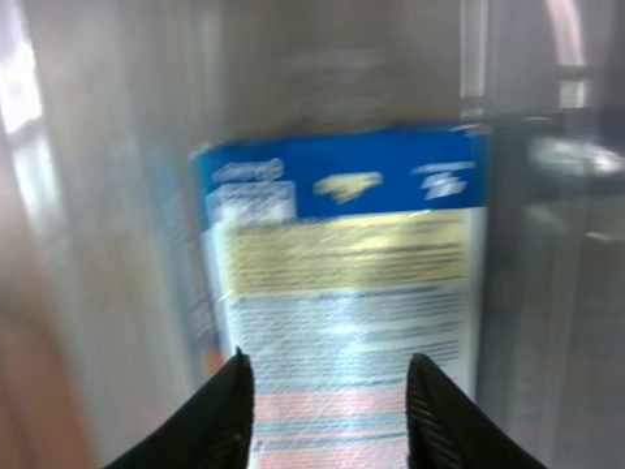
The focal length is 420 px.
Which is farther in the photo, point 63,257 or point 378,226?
point 63,257

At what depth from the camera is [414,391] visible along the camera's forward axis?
8.7cm

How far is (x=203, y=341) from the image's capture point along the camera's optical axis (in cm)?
19.9

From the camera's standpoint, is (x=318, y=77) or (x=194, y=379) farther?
(x=194, y=379)

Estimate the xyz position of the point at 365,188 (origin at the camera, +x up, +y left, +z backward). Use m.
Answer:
(0.016, -0.019, -0.149)

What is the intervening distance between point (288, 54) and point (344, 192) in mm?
62

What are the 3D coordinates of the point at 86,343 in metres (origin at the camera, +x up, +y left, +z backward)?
(-0.050, 0.103, -0.196)

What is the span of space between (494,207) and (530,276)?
0.041 metres

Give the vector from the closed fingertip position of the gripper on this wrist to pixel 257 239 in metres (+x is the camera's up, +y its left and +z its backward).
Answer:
(0.033, 0.023, -0.057)

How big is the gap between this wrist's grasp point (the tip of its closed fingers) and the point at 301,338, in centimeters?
7.1

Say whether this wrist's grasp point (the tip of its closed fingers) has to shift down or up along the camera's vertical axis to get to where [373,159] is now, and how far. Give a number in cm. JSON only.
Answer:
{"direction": "up", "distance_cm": 6.1}

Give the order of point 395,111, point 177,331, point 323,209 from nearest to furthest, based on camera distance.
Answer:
point 323,209, point 395,111, point 177,331

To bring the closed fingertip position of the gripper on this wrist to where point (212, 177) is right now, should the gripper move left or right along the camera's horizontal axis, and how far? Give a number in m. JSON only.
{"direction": "left", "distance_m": 0.038}

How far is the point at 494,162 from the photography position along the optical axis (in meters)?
0.181

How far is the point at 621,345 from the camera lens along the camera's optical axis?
21.3cm

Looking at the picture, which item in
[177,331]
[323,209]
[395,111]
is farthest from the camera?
[177,331]

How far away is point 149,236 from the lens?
18.4 centimetres

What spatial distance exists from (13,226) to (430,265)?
17.1 cm

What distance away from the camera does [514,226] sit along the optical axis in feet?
0.626

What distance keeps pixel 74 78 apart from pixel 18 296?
97 mm

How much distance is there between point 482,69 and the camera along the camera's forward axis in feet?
0.560

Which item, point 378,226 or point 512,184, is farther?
point 512,184

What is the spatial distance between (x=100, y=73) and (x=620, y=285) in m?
0.254

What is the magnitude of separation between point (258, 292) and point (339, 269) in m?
0.031

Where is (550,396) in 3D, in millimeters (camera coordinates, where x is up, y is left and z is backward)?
(-87, -127, -220)

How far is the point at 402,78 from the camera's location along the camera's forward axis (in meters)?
0.170

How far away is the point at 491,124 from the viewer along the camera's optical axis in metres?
0.177
